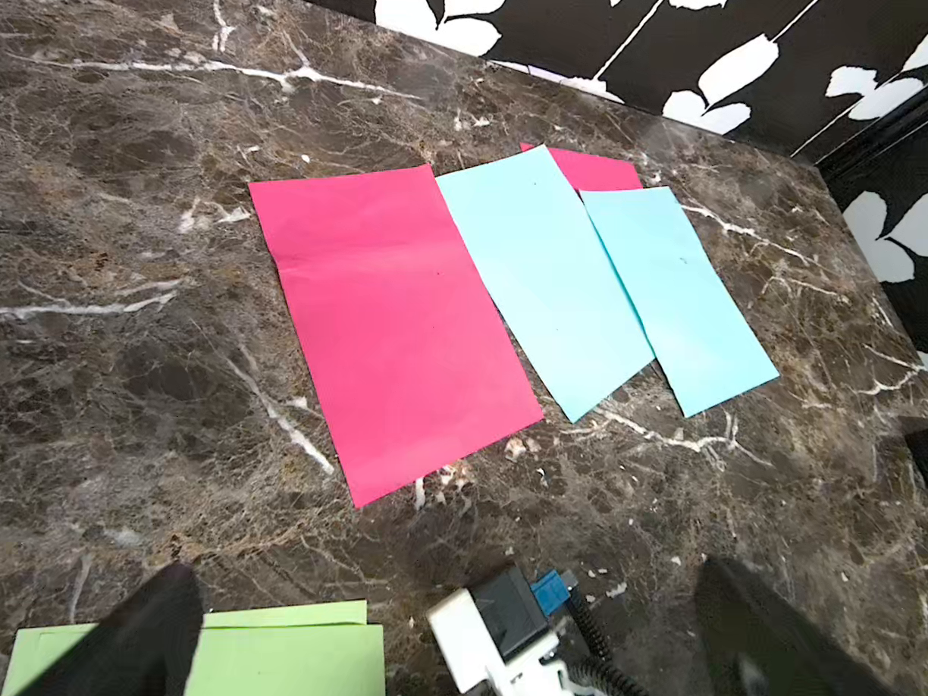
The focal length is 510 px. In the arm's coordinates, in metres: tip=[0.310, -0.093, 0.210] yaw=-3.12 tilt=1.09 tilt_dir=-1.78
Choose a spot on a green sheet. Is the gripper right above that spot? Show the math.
Green sheet: pixel (285, 682)
Spot straight below the gripper: (278, 620)
Gap right in the picture ≈ 0.007 m
Gap up in the picture ≈ -0.022 m
Picture right, in the arm's axes = (cos(yaw), sin(yaw)) = (cos(-3.12), sin(-3.12)) = (-1.000, -0.022)
Picture up, in the arm's axes = (-sin(yaw), cos(yaw)) = (0.022, -1.000)
Move = gap right × picture right + gap up × picture up = 0.007 × (-1.000, -0.022) + (-0.022) × (0.022, -1.000) = (-0.007, 0.022) m
Target = tip + move = (0.310, -0.093) + (-0.007, 0.022) = (0.303, -0.071) m
Length of the move = √((-0.007)² + 0.022²) = 0.023 m
Lined up (within 0.02 m)? 0.023 ≥ 0.02, so no
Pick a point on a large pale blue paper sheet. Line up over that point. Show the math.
Large pale blue paper sheet: pixel (518, 212)
Spot straight below the gripper: (278, 620)
Gap right in the picture ≈ 0.154 m
Gap up in the picture ≈ 0.290 m
Picture right, in the arm's axes = (cos(yaw), sin(yaw)) = (cos(-3.12), sin(-3.12)) = (-1.000, -0.022)
Picture up, in the arm's axes = (-sin(yaw), cos(yaw)) = (0.022, -1.000)
Move = gap right × picture right + gap up × picture up = 0.154 × (-1.000, -0.022) + 0.290 × (0.022, -1.000) = (-0.148, -0.293) m
Target = tip + move = (0.310, -0.093) + (-0.148, -0.293) = (0.162, -0.386) m
Length of the move = √((-0.148)² + (-0.293)²) = 0.328 m
Already lined up (within 0.02 m)? 0.328 ≥ 0.02, so no
